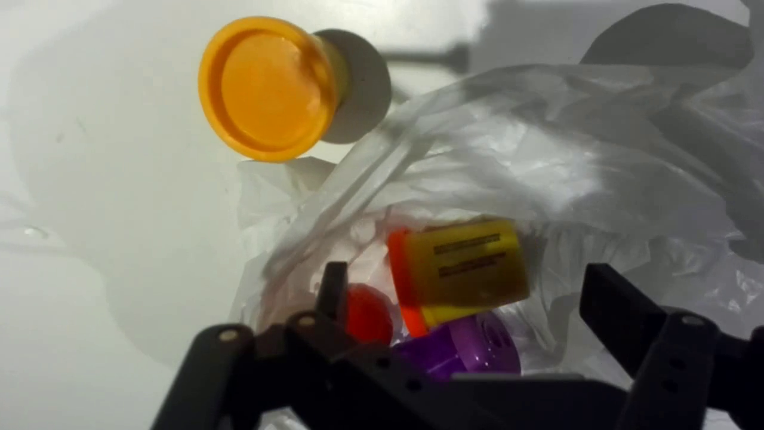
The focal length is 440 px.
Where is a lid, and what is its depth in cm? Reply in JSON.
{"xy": [266, 75], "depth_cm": 15.8}
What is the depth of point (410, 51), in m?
0.194
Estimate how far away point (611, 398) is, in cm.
9.0
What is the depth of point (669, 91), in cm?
13.0
